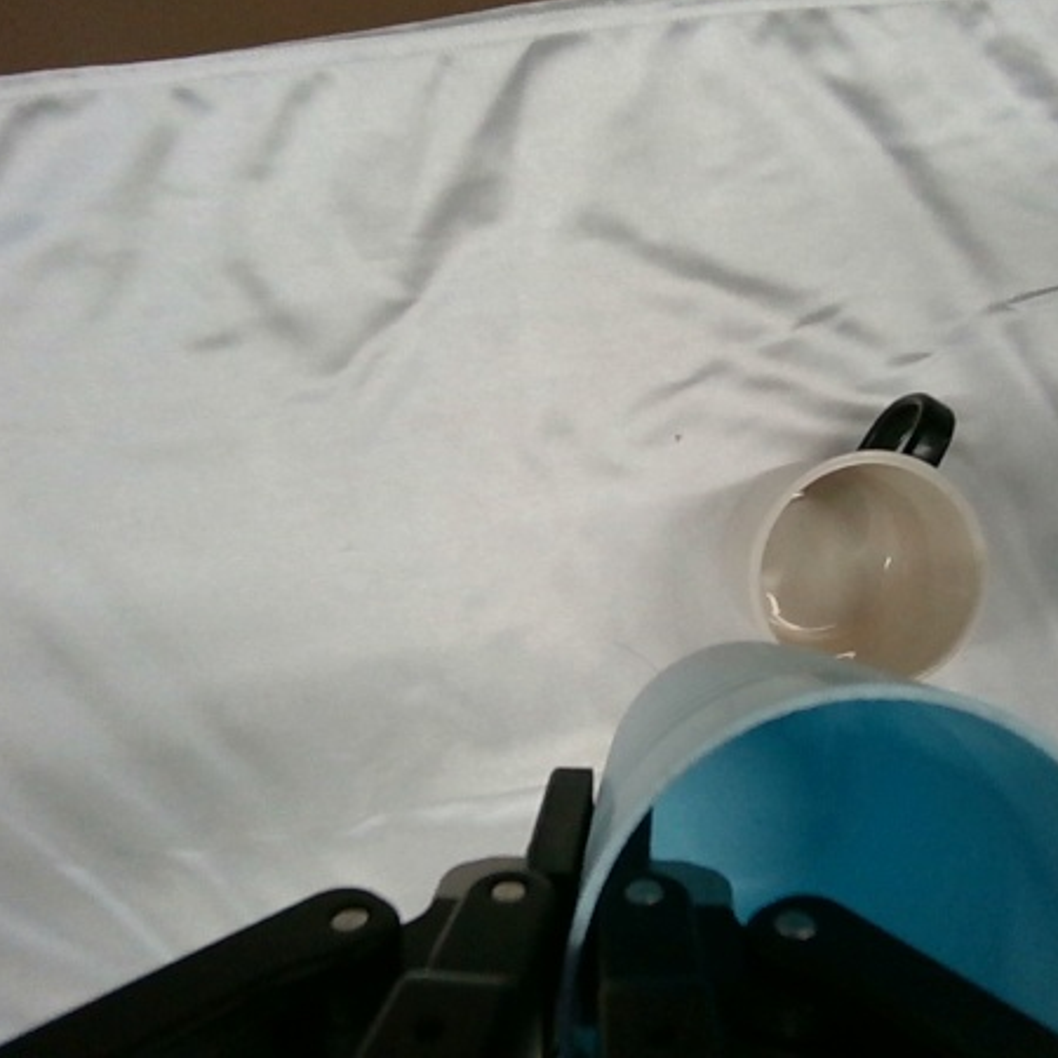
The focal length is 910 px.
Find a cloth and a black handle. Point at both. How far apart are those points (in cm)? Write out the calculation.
Cloth: at (349, 377), depth ≈ 40.6 cm
Black handle: at (918, 424), depth ≈ 37.5 cm
Difference in the image plane ≈ 24.6 cm
Depth difference = 40.6 - 37.5 = 3.1 cm
Total distance = sqrt(difference in the image plane^2 + depth difference^2) = sqrt(24.6^2 + 3.1^2) = 24.8 cm
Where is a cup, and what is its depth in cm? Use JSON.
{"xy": [854, 546], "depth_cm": 42.8}
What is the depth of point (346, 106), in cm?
39.9
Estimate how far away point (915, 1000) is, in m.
0.096
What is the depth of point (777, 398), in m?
0.425
